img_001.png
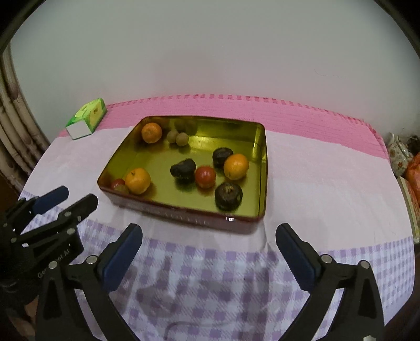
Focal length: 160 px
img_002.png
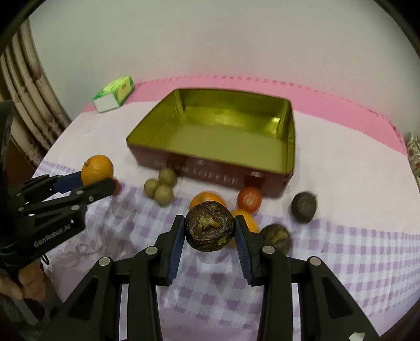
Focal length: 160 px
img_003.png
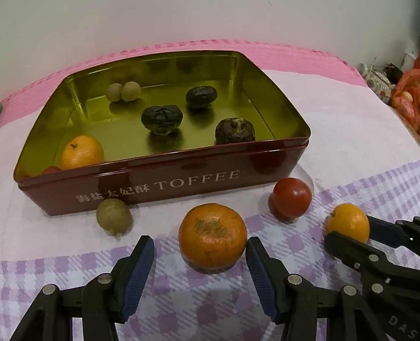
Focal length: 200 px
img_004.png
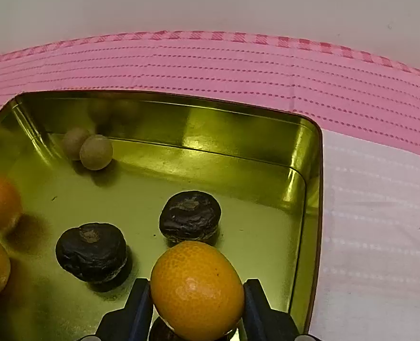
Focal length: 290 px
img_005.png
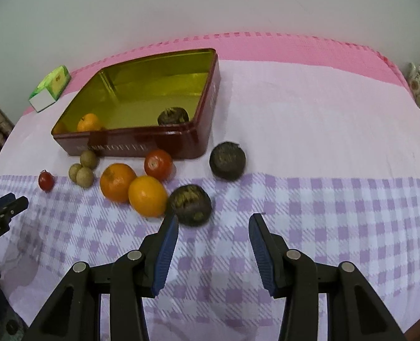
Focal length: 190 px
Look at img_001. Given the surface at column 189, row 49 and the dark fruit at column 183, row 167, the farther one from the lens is the surface at column 189, row 49.
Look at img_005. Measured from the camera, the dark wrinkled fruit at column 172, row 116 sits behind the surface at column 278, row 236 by 5.1 inches.
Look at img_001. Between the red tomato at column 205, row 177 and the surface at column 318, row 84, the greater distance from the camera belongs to the surface at column 318, row 84.
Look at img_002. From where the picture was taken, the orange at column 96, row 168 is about 5.4 inches away.
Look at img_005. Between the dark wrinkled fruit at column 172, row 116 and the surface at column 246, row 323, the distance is 8.9 inches.
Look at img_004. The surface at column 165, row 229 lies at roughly 6.0 inches from the camera.
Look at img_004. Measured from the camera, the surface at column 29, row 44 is 14.9 inches away.
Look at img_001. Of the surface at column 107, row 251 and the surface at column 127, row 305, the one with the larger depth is the surface at column 127, row 305.
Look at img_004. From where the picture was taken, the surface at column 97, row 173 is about 8.1 inches away.
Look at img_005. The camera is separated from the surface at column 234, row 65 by 12.1 inches.
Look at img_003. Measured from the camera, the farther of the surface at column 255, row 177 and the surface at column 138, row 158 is the surface at column 255, row 177.
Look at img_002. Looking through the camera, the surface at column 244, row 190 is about 6.9 inches away.
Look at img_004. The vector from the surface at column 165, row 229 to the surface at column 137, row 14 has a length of 12.1 inches.
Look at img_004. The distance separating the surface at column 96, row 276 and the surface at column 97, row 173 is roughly 3.6 inches.
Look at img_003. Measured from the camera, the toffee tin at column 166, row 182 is 5.3 inches away.
